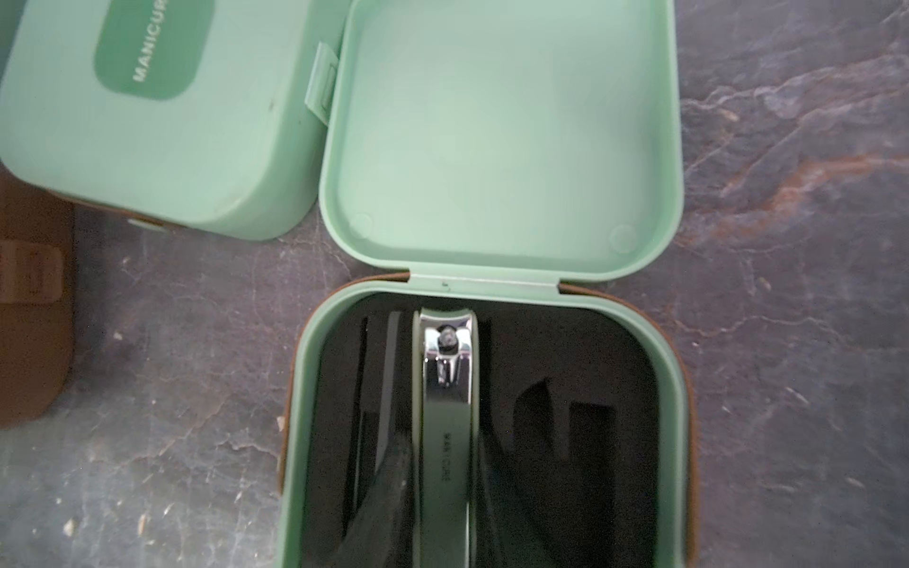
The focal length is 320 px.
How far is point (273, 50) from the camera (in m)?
0.095
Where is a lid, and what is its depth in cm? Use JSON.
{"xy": [503, 146], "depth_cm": 9.5}
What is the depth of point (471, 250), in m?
0.092
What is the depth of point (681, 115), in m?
0.105
